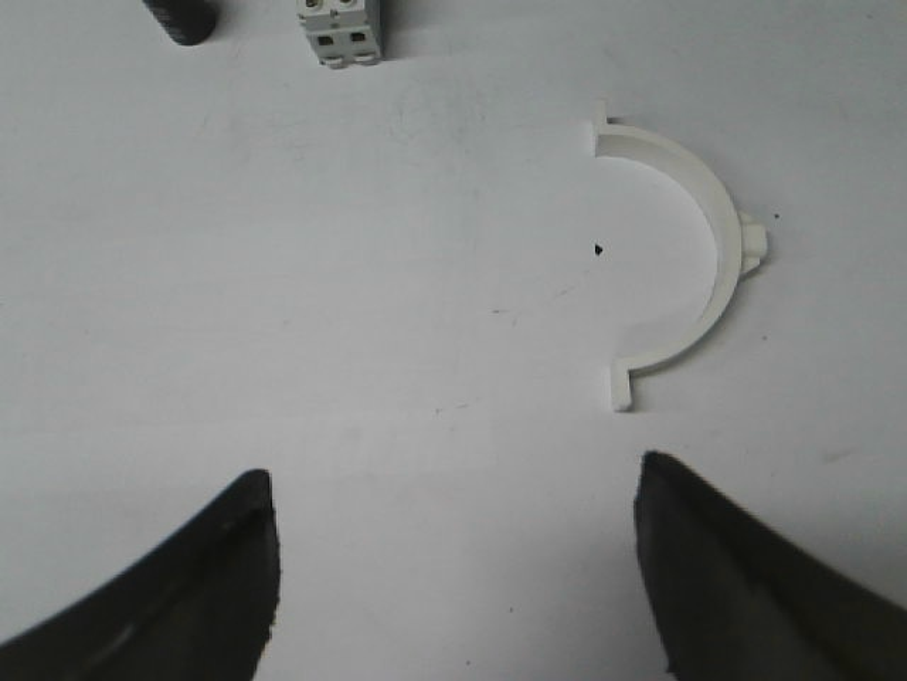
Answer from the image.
(1) In this photo, is the white breaker at [342, 27] on the right or the left side of the gripper?
Solution: left
(2) To get to the black cylinder at [177, 21], must the white breaker at [342, 27] move right or left in the picture?
Solution: left
(3) Would the fingertips end up short of the white breaker at [342, 27] if the gripper moved forward exactly 70 cm? (Y/N)
Solution: N
